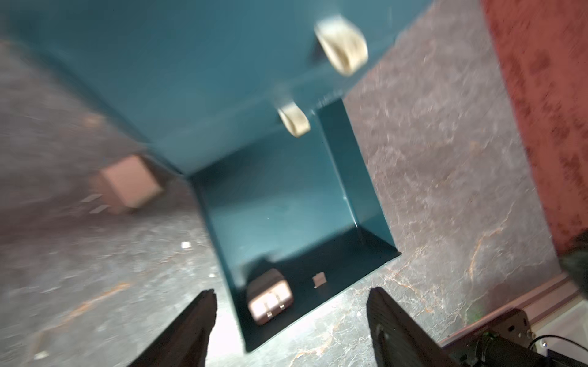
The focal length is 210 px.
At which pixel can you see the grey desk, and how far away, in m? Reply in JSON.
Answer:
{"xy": [445, 159], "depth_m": 0.360}

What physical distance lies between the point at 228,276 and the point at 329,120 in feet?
0.72

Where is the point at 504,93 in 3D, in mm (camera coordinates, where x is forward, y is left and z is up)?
(433, -448, 175)

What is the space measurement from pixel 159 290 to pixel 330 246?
20.3cm

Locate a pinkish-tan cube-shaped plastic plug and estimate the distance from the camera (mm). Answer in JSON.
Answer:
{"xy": [271, 300], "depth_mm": 203}

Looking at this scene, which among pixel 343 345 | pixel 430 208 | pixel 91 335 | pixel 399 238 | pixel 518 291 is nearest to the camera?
pixel 91 335

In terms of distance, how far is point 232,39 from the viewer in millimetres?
71

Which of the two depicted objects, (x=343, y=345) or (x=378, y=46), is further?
(x=343, y=345)

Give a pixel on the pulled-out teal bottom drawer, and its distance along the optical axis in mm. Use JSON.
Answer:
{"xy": [349, 164], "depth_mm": 267}

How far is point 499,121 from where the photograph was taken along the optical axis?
1.365 ft

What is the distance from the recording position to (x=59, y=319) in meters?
0.19

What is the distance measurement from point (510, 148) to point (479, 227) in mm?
186

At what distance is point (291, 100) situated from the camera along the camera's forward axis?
152 millimetres

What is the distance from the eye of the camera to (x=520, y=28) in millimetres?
450

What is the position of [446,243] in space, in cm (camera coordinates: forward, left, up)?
(33.5, -25.3, -9.4)

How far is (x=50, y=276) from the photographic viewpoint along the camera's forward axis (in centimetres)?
19.6

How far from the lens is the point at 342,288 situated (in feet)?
0.69

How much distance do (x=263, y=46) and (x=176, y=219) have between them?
211mm

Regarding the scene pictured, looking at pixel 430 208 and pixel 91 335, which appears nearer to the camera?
pixel 91 335

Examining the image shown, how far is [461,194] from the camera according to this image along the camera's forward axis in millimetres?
360
